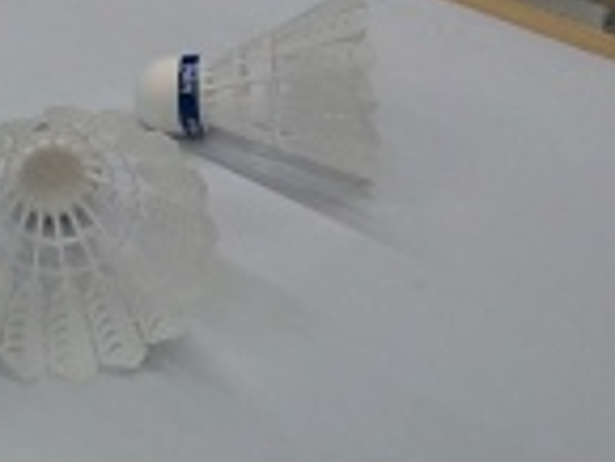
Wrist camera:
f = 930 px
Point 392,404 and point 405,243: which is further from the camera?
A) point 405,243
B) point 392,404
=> A
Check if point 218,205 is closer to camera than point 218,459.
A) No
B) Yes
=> A
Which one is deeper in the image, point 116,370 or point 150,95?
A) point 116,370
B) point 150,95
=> B
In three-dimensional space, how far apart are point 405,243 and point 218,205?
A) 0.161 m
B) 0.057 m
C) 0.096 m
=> B
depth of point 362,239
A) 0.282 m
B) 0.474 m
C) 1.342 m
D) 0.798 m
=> A
